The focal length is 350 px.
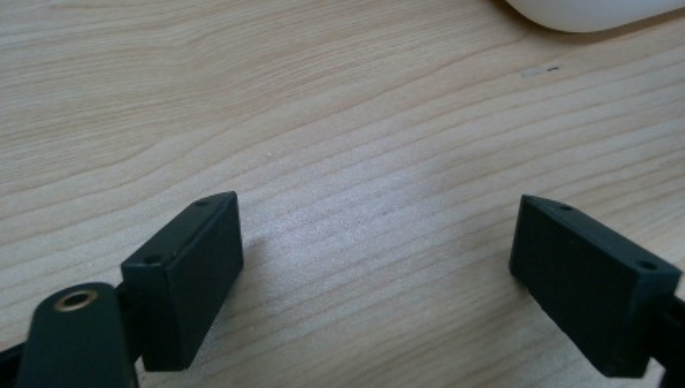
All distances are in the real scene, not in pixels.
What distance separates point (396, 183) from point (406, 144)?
16mm

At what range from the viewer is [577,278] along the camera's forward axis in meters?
0.068

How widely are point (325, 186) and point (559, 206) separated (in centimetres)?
6.6

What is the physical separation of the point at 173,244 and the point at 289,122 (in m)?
0.072

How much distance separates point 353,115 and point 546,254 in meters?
0.079

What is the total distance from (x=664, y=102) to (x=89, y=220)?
0.208 meters

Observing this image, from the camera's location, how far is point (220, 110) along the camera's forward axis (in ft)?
0.425

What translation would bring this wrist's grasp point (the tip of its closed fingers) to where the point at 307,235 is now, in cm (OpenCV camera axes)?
(-2.0, 0.5, -0.6)

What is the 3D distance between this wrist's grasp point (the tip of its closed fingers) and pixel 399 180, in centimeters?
1.6

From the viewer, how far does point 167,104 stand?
0.130 meters

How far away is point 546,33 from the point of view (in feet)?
0.498

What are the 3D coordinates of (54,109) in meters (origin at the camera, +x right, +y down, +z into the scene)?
(-0.107, -0.032, 0.129)

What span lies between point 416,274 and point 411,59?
0.089 m

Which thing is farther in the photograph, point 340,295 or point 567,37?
point 567,37

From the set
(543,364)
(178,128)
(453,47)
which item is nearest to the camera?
(543,364)

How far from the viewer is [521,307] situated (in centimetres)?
9.7

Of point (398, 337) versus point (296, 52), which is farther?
point (296, 52)

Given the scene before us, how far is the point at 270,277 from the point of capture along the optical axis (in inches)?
4.00

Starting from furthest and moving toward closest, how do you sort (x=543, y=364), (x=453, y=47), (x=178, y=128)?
(x=453, y=47) → (x=178, y=128) → (x=543, y=364)

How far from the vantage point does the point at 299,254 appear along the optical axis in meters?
0.105

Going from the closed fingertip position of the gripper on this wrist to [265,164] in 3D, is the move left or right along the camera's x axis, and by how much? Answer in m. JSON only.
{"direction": "left", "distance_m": 0.036}

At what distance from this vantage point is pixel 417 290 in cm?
10.0

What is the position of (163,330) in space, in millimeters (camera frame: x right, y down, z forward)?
(-33, 25, 64)

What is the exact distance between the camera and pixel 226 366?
9.0 cm

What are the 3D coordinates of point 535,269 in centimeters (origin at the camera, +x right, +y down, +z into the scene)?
(4.5, 1.7, 8.1)

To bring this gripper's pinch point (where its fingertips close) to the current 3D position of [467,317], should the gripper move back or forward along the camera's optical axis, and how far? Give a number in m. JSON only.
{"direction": "back", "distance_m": 0.018}

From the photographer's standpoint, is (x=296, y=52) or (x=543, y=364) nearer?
(x=543, y=364)
